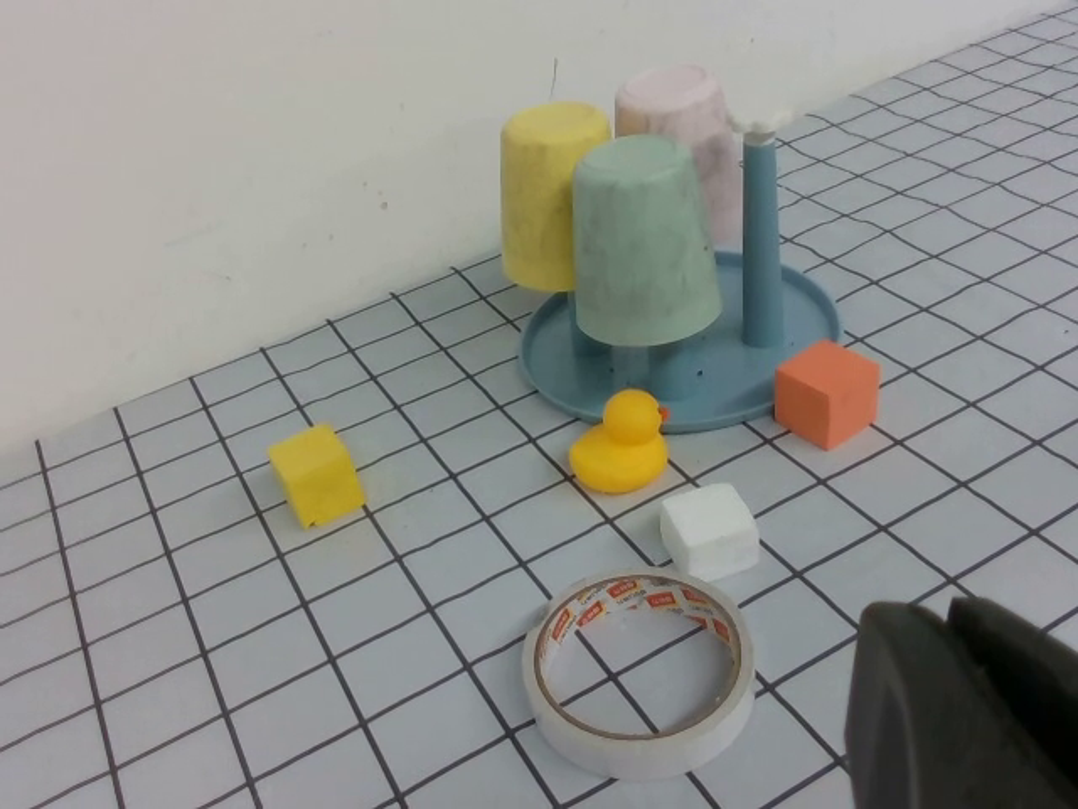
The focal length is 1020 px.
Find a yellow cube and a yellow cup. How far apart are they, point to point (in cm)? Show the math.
Yellow cube: pixel (312, 462), depth ≈ 51.2 cm
Yellow cup: pixel (548, 139), depth ≈ 52.5 cm
Offset across the image ≈ 20.3 cm
Depth offset = 52.5 - 51.2 = 1.3 cm
Distance = √(offset across the image² + depth offset²) = √(20.3² + 1.3²) = 20.3 cm
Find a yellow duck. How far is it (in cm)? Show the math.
Location: (619, 455)
Opposite edges: (593, 489), (659, 405)
Span in pixels = √((659 - 593)² + (489 - 405)²) = 107 px
Physical span ≈ 5.3 cm
Distance = focal length × physical span / span in pixels = 1020 × 5.3 / 107 = 50.5 cm
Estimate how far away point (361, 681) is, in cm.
44.0
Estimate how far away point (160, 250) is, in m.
0.63
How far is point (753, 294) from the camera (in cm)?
58.0
